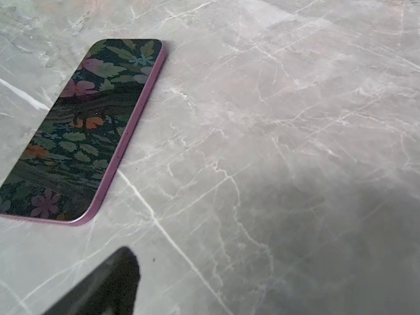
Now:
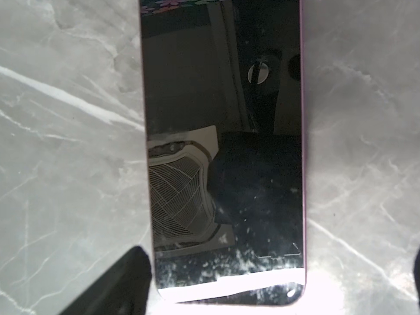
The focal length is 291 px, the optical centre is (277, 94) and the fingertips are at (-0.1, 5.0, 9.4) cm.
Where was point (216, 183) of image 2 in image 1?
[68, 148]
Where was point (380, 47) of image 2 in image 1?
[196, 83]
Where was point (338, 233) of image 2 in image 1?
[133, 181]
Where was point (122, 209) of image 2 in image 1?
[9, 157]
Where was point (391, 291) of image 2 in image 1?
[153, 228]
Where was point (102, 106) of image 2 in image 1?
[40, 101]
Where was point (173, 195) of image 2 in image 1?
[43, 150]
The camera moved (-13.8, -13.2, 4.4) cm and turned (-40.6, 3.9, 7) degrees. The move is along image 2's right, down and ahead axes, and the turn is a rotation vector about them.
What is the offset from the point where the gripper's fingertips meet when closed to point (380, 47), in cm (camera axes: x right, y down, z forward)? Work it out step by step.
Same point in image 1: (196, 83)
Lens distortion: small
Without the rotation = (196, 83) rotated by (40.6, -3.9, -7) degrees = (124, -160)
Shift in x = 124 - 380 = -256 px
Pixels from centre = 124 - 277 = -153 px
Depth = (focal length * move right - pixels from centre * move ahead) / shift = (291 * (-13.8) - (-153) * 4.4) / (-256) = (-4015.8 - (-673.2)) / (-256) = -3342.6 / (-256) = 13.1 cm
Right of the camera = (x - centre x) * depth / focal length = (380 - 277) * 13.1 / 291 = 4.6 cm
Down from the camera = (y - centre y) * depth / focal length = (47 - 94) * 13.1 / 291 = -2.1 cm
Offset = (right, down, depth) - fingertips = (4.6, -2.1, 13.1) - (-0.1, 5.0, 9.4) = (4.7, -7.1, 3.7) cm
Is that point where the fingertips would close? no
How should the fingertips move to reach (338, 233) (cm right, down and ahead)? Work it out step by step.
Same point in image 1: (133, 181)
Lens distortion: small
Without the rotation = (133, 181) rotated by (40.6, -3.9, -7) degrees = (102, -15)
Shift in y = -15 - 233 = -248 px
Pixels from centre = -15 - 94 = -109 px
Depth = (focal length * move down - pixels from centre * move ahead) / shift = (291 * (-13.2) - (-109) * 4.4) / (-248) = (-3841.2 - (-479.6)) / (-248) = -3361.6 / (-248) = 13.6 cm
Right of the camera: about 2.8 cm
Down from the camera: about 6.0 cm
Offset = (right, down, depth) - fingertips = (2.8, 6.0, 13.6) - (-0.1, 5.0, 9.4) = (2.9, 1.0, 4.2) cm
Is that point where the fingertips would close? no
